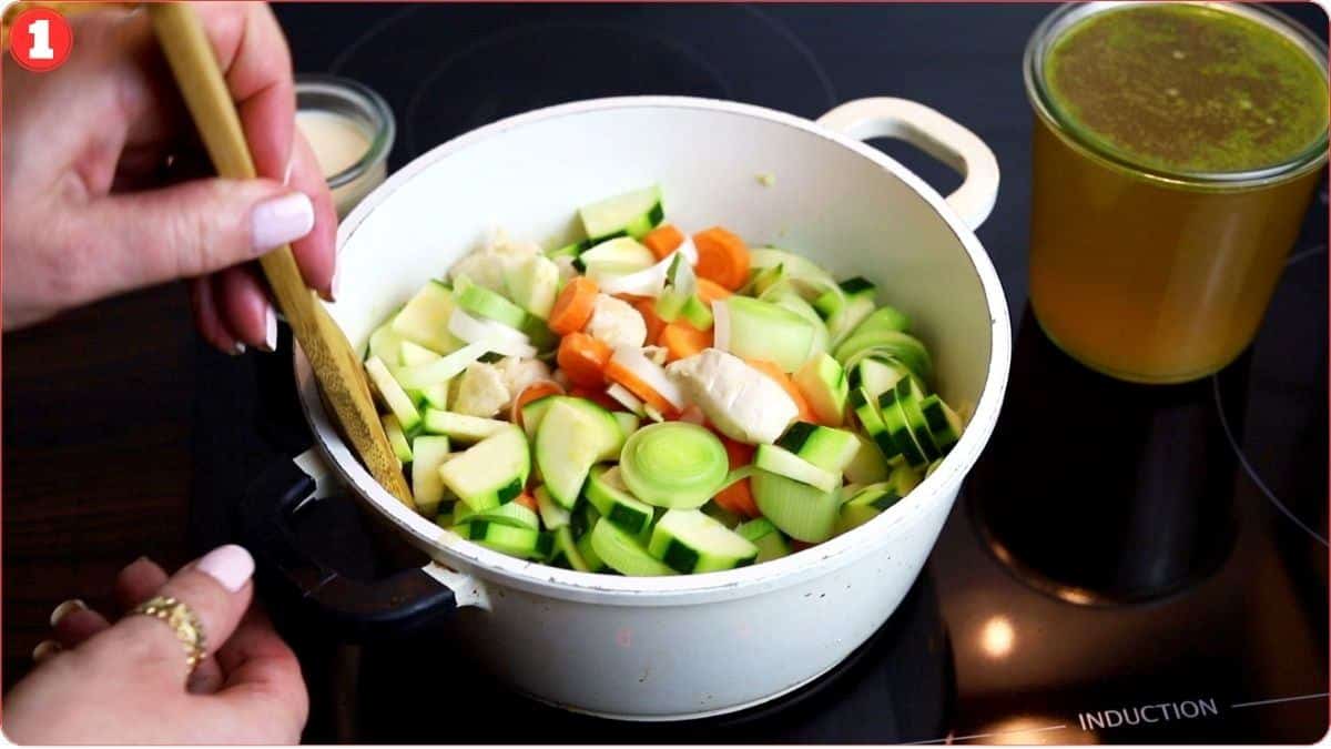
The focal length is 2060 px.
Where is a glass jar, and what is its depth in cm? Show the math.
Location: (345, 134)
Opposite edges: (325, 77), (366, 193)
Size in pixels = √((366 - 325)² + (193 - 77)²) = 123 px
True size ≈ 5.1 cm
Distance from the camera = focal length × true size / size in pixels = 2060 × 5.1 / 123 = 85.4 cm
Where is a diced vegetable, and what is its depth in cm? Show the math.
Location: (698, 543)
Opposite edges: (652, 534), (757, 556)
Size in pixels = √((757 - 652)² + (556 - 534)²) = 107 px
True size ≈ 3.2 cm
Distance from the camera = focal length × true size / size in pixels = 2060 × 3.2 / 107 = 61.6 cm
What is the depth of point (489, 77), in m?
0.893
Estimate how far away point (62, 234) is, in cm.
56.0
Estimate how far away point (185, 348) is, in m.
0.789
